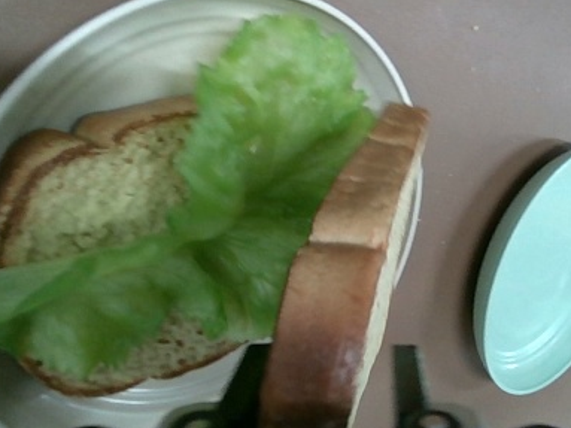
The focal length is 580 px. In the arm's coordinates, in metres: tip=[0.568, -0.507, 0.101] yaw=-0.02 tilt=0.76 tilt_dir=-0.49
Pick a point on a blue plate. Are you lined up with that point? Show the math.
Blue plate: at (564, 237)
Spot straight below the gripper: (268, 319)
Error right in the image ≈ 0.302 m
Error up in the image ≈ -0.120 m (measured parallel to the ground, though from here the point appears above the landing spot)
Image right, in the arm's axes = (cos(yaw), sin(yaw)) = (cos(-0.02), sin(-0.02)) = (1.000, -0.020)
Image up, in the arm's axes = (-sin(yaw), cos(yaw)) = (0.020, 1.000)
Move = error right · image right + error up · image up = 0.302 · (1.000, -0.020) + (-0.120) · (0.020, 1.000) = (0.300, -0.126) m
Goal = tip + move = (0.568, -0.507) + (0.300, -0.126) = (0.868, -0.633) m
Distance to move = √(0.300² + (-0.126)²) = 0.325 m
Lined up (within 0.02 m)? 0.325 ≥ 0.02, so no
